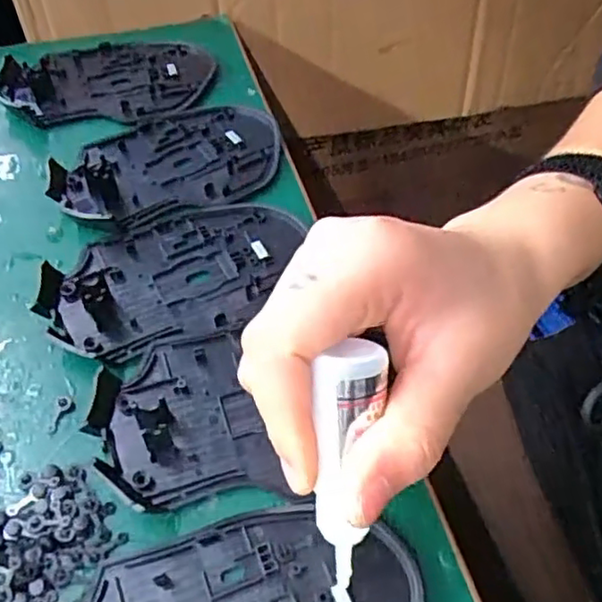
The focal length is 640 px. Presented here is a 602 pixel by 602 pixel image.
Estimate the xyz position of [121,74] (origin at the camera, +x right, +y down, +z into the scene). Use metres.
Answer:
(-0.103, -0.130, 0.370)

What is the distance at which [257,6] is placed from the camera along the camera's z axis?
1.385 feet

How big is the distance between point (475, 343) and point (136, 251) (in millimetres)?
160

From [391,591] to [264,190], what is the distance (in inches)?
7.49

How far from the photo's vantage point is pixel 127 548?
209 millimetres

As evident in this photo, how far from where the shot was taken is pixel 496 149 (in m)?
0.60

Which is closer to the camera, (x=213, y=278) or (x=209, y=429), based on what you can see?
(x=209, y=429)

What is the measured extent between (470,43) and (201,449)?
0.38 meters

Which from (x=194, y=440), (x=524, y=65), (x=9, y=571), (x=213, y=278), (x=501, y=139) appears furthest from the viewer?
(x=501, y=139)

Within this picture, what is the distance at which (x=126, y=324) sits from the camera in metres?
0.26

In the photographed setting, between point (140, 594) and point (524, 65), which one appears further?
point (524, 65)

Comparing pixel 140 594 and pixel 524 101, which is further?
pixel 524 101

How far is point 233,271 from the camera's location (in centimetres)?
27.9

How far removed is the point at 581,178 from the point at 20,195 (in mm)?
257

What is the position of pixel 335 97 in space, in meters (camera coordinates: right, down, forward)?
(0.025, -0.148, 0.472)

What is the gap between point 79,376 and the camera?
25.1cm

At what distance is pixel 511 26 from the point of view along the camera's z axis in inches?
18.62

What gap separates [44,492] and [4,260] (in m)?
0.12

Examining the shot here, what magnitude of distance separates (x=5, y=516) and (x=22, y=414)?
0.04 m

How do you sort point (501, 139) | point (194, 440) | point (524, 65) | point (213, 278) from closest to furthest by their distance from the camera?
point (194, 440) < point (213, 278) < point (524, 65) < point (501, 139)

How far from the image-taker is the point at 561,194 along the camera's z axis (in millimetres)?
264

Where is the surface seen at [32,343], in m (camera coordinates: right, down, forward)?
(-0.108, 0.017, 0.259)

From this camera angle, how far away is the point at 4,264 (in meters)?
0.29
